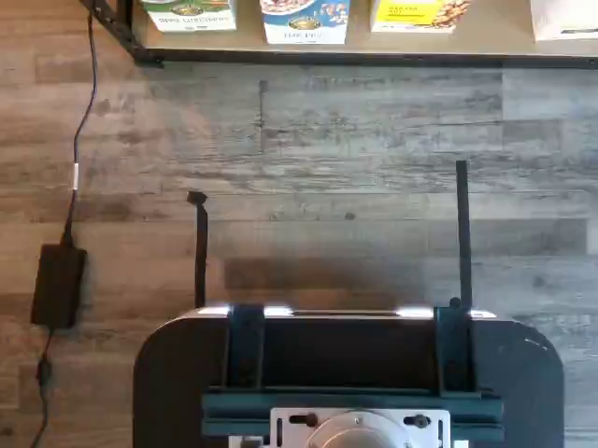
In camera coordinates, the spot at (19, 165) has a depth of 1.005 meters.
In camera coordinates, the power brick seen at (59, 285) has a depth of 0.985 meters.
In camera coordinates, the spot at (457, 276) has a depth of 0.983 meters.
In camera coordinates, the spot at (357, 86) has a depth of 0.990 meters.
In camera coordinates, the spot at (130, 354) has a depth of 0.995 meters.
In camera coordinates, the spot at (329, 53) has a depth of 0.927 meters.
